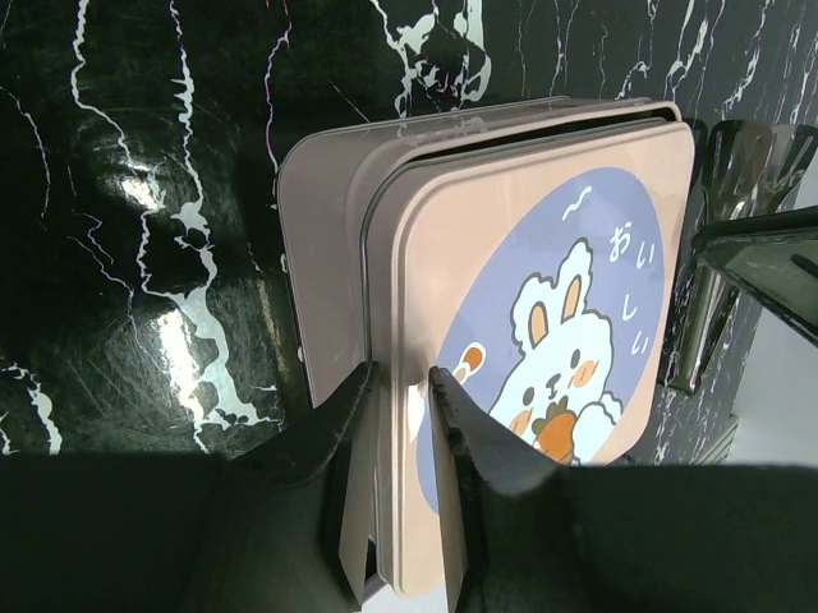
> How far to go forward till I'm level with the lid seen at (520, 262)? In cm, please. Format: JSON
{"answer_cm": 3.7}
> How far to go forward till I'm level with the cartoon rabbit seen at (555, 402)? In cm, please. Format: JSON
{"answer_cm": 3.0}
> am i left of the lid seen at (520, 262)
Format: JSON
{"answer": true}
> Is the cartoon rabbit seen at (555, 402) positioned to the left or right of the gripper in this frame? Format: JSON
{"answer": "right"}
